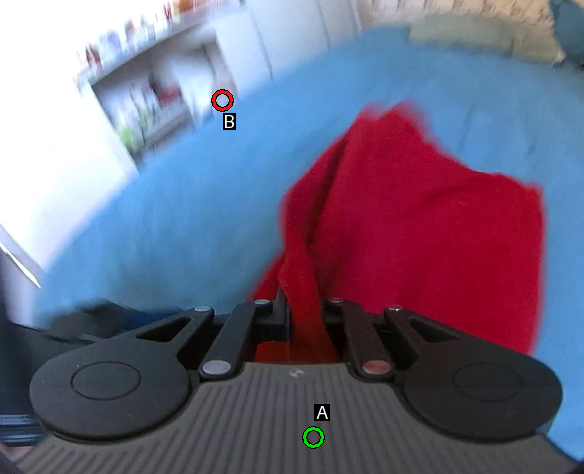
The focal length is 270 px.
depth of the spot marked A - 1.6 in
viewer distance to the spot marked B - 41.1 in
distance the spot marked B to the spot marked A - 48.6 in
